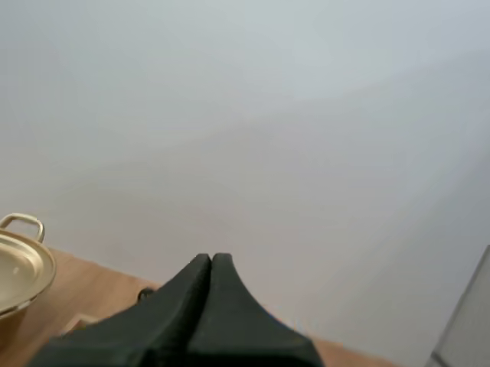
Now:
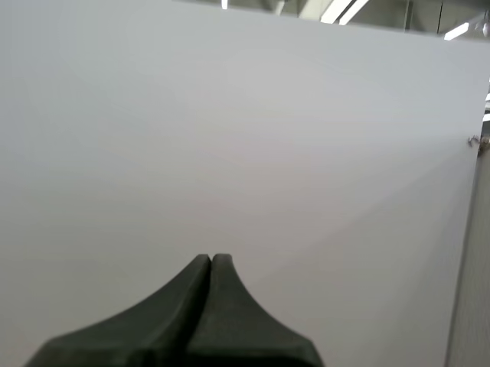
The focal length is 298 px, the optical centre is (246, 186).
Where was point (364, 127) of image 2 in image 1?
out of view
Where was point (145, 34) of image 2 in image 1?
out of view
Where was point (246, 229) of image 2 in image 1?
[332, 34]
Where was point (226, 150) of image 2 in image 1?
out of view
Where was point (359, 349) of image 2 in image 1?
[409, 201]
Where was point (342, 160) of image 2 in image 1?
out of view
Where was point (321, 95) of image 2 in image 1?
out of view
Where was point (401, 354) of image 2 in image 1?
[449, 220]
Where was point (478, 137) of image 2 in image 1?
out of view
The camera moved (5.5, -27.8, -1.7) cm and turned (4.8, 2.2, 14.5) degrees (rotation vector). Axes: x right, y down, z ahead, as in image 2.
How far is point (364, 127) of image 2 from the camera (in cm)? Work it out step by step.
In image 1: out of view, so can't triangulate
Depth by eye ≈ 47.7 cm
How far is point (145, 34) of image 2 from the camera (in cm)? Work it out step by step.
In image 1: out of view, so can't triangulate
Depth by eye ≈ 44.6 cm
